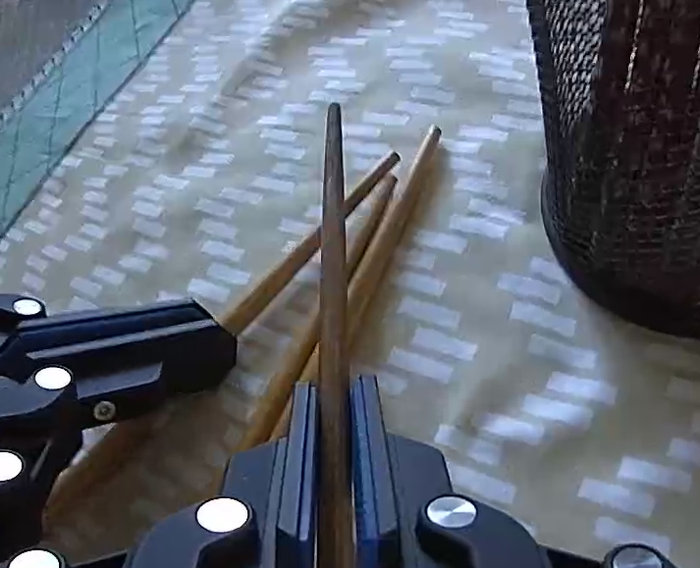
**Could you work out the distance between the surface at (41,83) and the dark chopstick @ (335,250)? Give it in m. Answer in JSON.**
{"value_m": 0.256}

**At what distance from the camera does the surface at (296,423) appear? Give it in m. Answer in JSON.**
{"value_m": 0.104}

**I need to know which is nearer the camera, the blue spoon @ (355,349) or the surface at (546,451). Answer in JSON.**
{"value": null}

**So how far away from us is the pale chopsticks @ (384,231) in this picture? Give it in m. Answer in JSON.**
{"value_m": 0.156}

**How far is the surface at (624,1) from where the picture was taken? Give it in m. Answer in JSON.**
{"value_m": 0.070}

